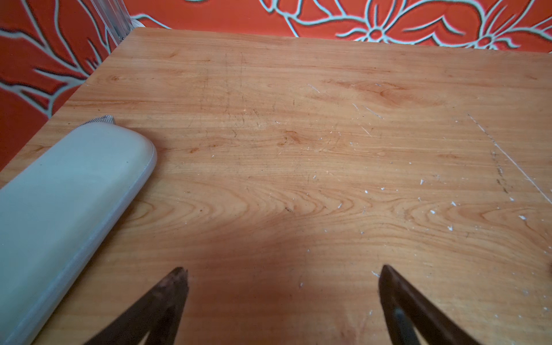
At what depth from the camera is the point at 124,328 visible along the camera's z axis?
62mm

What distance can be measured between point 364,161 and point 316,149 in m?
0.06

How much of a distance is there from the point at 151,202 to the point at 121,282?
61 millimetres

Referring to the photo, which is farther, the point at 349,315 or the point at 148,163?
the point at 148,163

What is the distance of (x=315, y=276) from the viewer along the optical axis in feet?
0.50

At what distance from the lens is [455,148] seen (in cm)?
23.5

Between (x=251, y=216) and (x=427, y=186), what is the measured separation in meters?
0.18

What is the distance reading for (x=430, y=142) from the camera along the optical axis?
0.782 ft

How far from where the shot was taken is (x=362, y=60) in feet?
1.12

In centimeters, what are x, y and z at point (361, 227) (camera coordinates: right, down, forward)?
(7.5, 5.1, 17.6)

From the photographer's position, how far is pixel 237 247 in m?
0.16

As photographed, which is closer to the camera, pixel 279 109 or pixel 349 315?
pixel 349 315

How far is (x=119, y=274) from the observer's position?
0.479ft

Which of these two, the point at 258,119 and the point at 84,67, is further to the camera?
the point at 84,67

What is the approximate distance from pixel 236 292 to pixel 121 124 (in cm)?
22.6

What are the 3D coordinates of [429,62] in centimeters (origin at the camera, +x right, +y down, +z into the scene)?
(27.0, -17.6, 34.8)

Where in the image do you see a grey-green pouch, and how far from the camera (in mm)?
(68, 209), 127 mm

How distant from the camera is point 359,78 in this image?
0.31m
